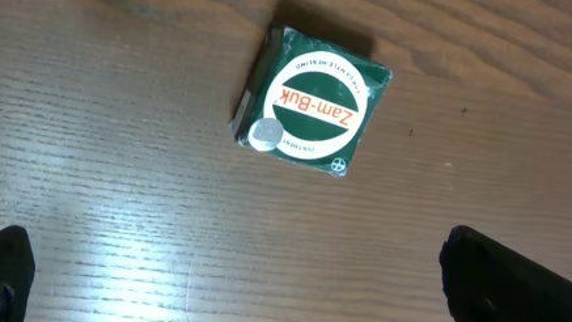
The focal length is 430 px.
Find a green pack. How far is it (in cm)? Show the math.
Position in the image: (316, 87)
Edges: (284, 159), (334, 45)
Size in pixels = sqrt((334 - 284)^2 + (159 - 45)^2) = 124 px
Actual size ≈ 6.2 cm
Distance from the camera = focal length * actual size / size in pixels = 430 * 6.2 / 124 = 21.5 cm
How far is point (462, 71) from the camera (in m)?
0.258
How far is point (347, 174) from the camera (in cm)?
25.7
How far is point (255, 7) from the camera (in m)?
0.220
